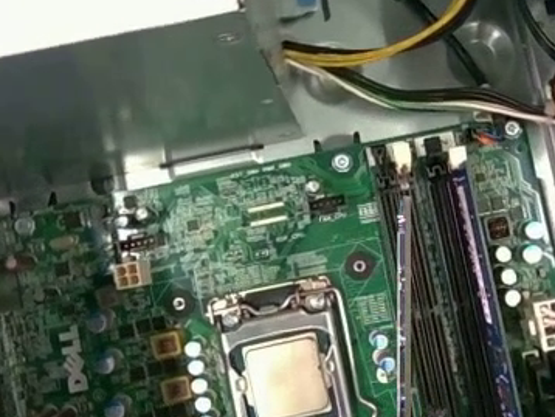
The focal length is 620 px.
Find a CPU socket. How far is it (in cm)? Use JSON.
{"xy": [284, 332], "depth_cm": 24.6}
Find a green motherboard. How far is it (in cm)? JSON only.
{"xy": [149, 391], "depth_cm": 24.8}
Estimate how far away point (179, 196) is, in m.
0.253
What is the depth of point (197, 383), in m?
0.241
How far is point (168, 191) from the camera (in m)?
0.253
